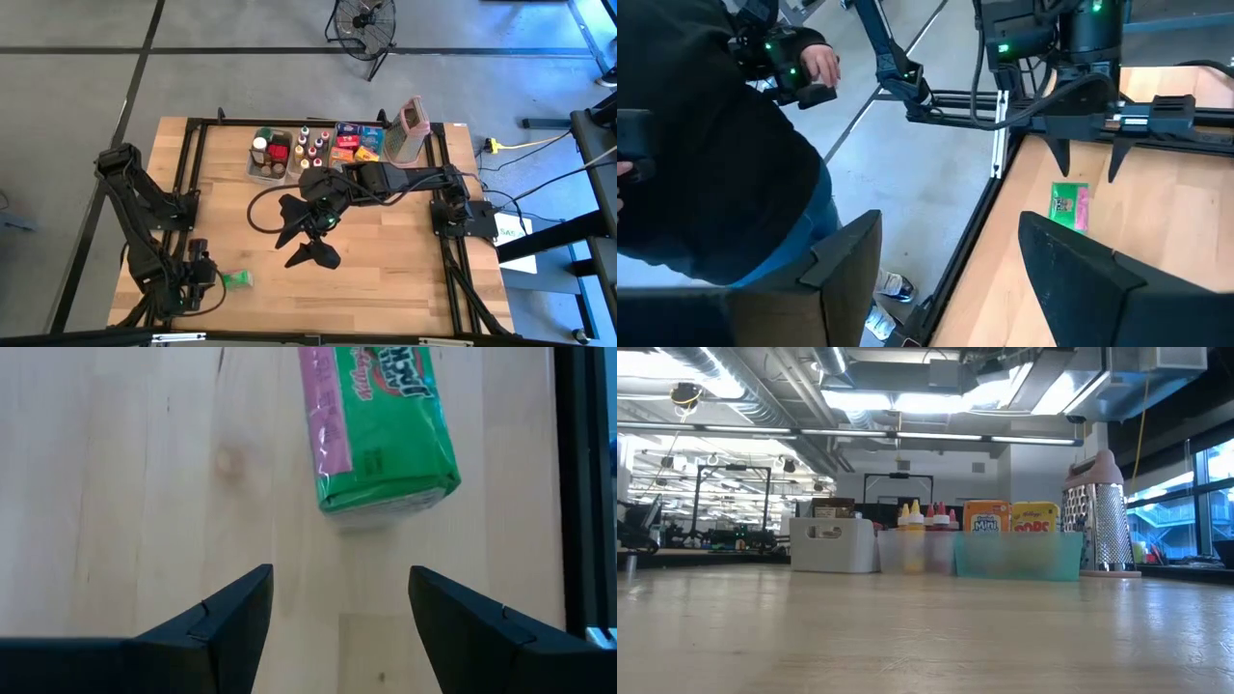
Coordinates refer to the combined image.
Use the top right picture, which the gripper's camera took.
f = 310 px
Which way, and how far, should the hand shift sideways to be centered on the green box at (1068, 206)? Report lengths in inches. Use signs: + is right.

5.9

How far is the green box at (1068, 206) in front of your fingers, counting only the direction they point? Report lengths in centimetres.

21.6

